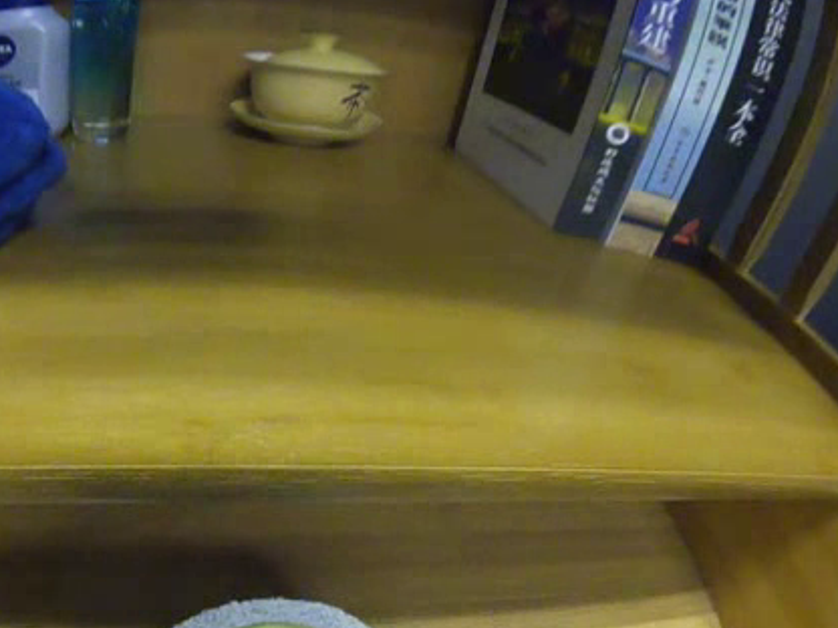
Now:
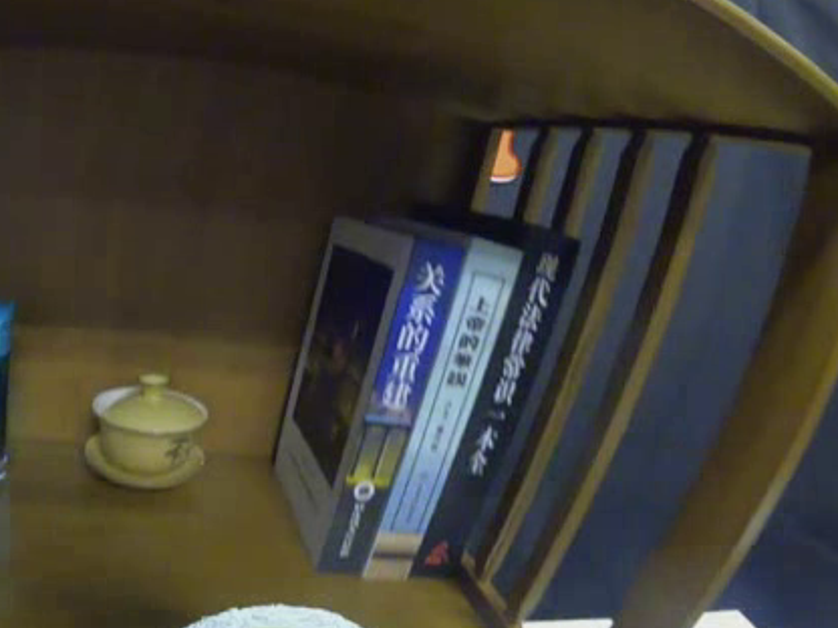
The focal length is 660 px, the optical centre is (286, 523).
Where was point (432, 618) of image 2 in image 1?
[695, 298]
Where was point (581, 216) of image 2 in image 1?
out of view
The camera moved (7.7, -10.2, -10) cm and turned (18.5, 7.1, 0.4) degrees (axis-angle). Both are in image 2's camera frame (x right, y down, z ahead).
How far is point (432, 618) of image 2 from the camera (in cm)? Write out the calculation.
Same point in image 1: (695, 298)
Lens distortion: too large to triangulate
Depth by eye ~ 42.3 cm
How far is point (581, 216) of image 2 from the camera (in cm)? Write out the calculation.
Same point in image 1: out of view, so can't triangulate
Depth by eye ~ 33.3 cm
